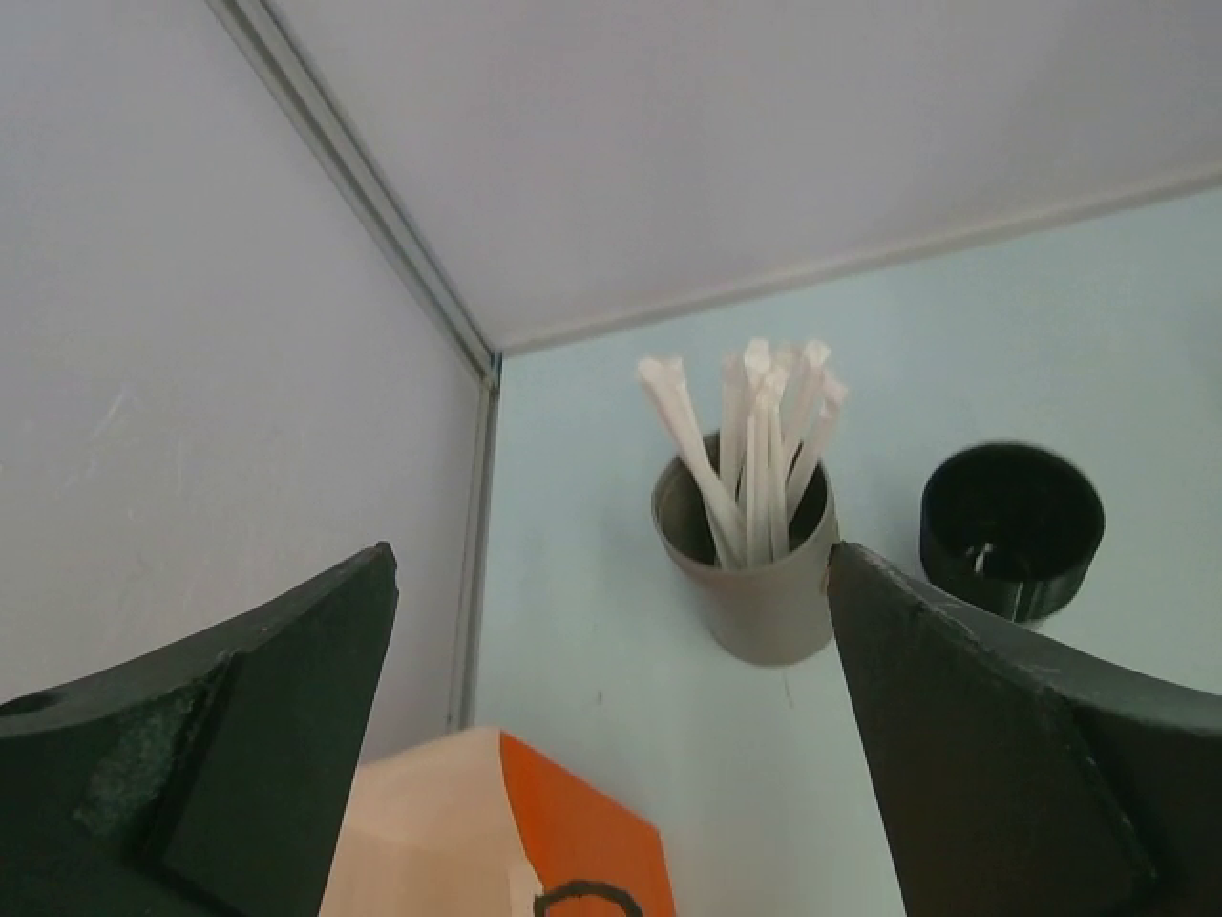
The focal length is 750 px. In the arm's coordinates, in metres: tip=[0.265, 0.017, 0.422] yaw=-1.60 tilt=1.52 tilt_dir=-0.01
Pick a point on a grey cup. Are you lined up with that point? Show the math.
Grey cup: at (766, 612)
Spot straight below the gripper: (817, 862)
Offset right in the image ≈ -0.002 m
Offset up in the image ≈ 0.125 m
Image right, in the arm's axes = (cos(yaw), sin(yaw)) = (cos(-1.60), sin(-1.60)) = (-0.029, -1.000)
Image up, in the arm's axes = (-sin(yaw), cos(yaw)) = (1.000, -0.029)
Move = offset right × image right + offset up × image up = -0.002 × (-0.029, -1.000) + 0.125 × (1.000, -0.029) = (0.125, -0.002) m
Goal = tip + move = (0.265, 0.017) + (0.125, -0.002) = (0.390, 0.015) m
Length of the move = √(0.125² + (-0.002)²) = 0.125 m
Lined up (within 0.02 m)? 0.125 ≥ 0.02, so no
